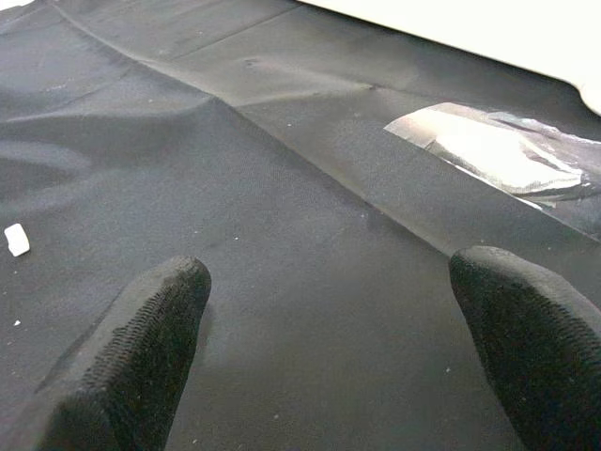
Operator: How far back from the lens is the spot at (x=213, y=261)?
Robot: 14.4 cm
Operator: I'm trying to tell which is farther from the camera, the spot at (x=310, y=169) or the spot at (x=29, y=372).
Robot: the spot at (x=310, y=169)
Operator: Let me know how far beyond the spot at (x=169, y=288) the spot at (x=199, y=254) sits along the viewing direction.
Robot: 6.8 cm
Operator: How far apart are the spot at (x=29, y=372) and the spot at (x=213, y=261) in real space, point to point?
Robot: 6.9 cm
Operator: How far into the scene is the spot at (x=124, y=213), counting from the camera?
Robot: 16.9 cm
